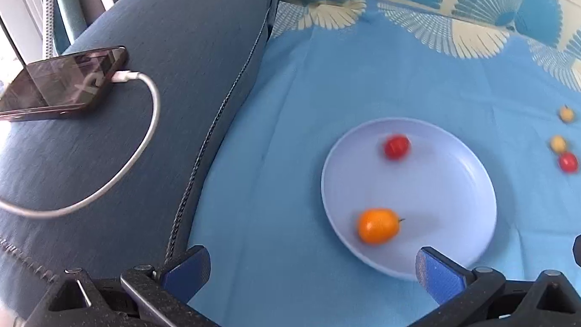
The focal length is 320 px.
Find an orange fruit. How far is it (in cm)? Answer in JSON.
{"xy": [377, 225], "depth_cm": 29.2}
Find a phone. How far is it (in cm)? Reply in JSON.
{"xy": [60, 87], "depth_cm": 19.8}
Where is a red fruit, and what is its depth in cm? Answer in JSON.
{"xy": [398, 144], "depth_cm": 35.2}
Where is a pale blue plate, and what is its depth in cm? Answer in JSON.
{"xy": [440, 189], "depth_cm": 34.1}
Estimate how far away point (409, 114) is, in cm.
41.2
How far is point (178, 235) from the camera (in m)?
0.274
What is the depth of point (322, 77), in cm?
44.1
